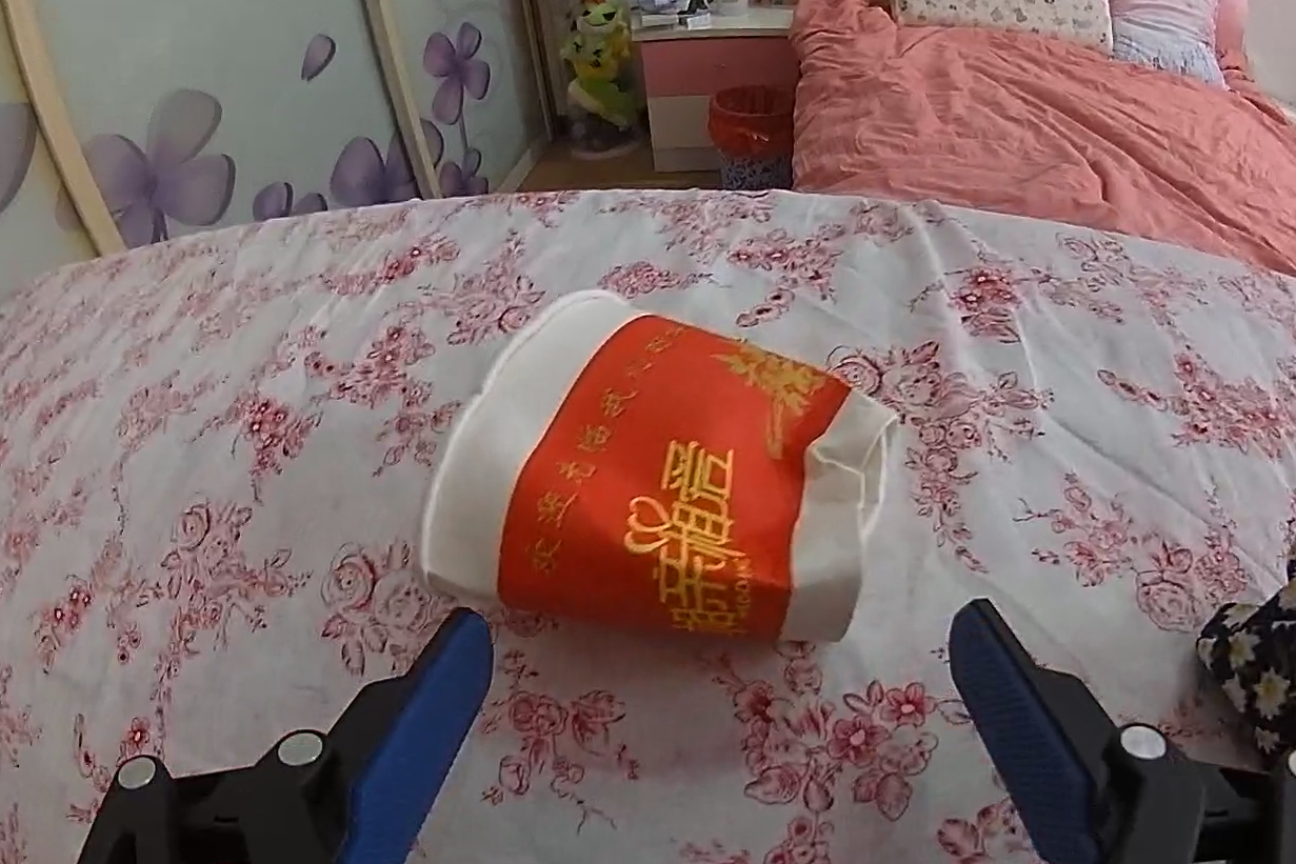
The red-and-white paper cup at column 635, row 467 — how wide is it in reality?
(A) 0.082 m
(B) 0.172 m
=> A
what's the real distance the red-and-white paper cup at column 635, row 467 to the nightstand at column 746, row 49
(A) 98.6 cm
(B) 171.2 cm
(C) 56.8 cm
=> B
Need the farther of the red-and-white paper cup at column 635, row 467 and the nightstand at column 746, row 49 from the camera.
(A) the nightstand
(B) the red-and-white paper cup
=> A
